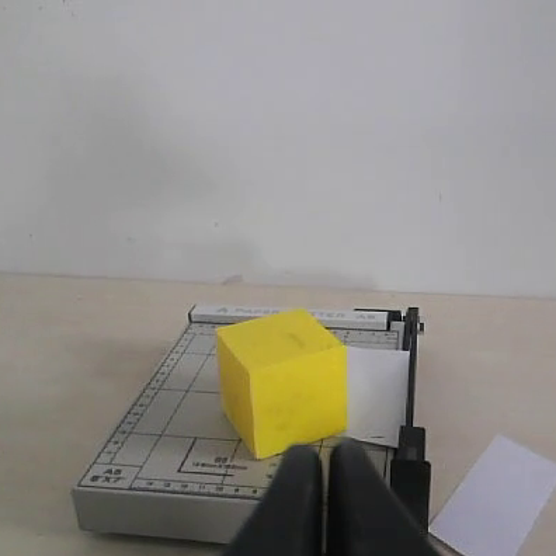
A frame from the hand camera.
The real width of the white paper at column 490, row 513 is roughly 0.050 m.
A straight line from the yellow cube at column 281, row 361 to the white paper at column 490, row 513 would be 0.157 m long.
